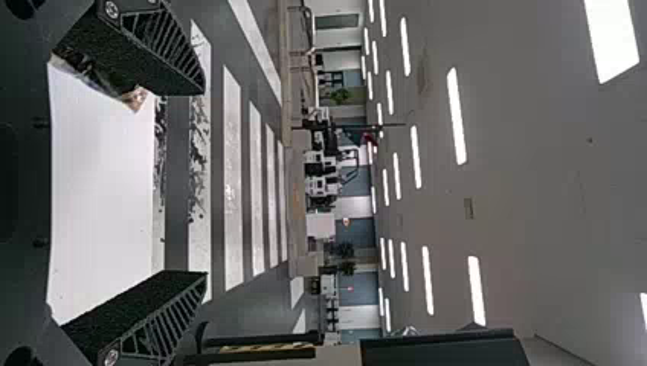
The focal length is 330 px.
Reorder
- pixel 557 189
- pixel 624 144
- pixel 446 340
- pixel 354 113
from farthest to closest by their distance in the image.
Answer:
pixel 354 113, pixel 557 189, pixel 624 144, pixel 446 340

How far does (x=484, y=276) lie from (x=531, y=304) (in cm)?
93.9

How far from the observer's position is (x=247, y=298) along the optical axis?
12.197 feet

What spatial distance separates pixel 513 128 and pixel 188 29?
2.867m

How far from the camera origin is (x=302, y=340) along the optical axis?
252.8cm

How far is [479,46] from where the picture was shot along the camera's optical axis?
11.630 ft

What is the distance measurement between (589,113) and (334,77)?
485.45 inches

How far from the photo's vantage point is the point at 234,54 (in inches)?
147.91

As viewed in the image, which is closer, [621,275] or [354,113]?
[621,275]

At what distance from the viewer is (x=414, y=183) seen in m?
7.091

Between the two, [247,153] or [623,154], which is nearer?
[623,154]

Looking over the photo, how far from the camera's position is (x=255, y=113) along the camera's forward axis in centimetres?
454.1

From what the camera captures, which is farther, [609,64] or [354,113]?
[354,113]

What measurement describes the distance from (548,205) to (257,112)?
3644mm

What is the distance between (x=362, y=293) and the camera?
572.15 inches

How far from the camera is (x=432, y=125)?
5498mm

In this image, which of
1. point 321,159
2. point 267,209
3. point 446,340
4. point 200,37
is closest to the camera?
point 446,340

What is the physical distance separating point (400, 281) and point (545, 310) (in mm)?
6901

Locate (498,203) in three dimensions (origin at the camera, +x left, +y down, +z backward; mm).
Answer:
(-1715, 223, -3342)

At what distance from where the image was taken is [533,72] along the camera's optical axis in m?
2.622

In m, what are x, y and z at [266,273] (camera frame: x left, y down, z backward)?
(0.864, 1.278, -4.586)

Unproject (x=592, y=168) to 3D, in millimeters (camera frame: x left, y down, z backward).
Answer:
(-1649, -82, -2052)

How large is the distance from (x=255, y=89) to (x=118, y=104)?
427.7 cm
